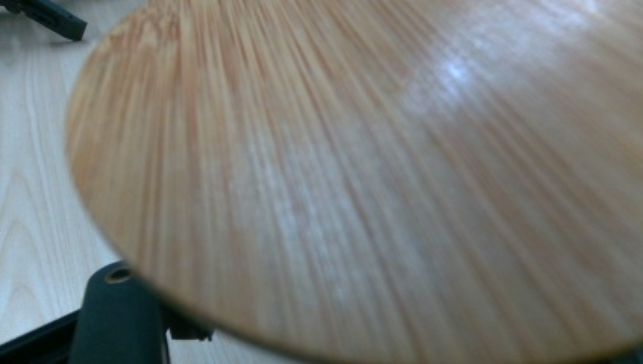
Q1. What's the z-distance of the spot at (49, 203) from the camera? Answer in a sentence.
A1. That's 19.3cm.

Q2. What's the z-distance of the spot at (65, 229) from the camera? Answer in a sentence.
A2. That's 18.2cm.

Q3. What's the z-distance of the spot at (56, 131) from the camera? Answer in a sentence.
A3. That's 23.1cm.

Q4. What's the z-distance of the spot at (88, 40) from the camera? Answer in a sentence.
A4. That's 30.7cm.

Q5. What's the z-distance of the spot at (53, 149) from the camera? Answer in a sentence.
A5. That's 22.0cm.

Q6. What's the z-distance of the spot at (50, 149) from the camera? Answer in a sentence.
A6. That's 22.1cm.

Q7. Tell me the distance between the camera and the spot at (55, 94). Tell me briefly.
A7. Approximately 25.6cm.

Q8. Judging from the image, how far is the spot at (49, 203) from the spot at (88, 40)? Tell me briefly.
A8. Somewhere around 19.3cm.

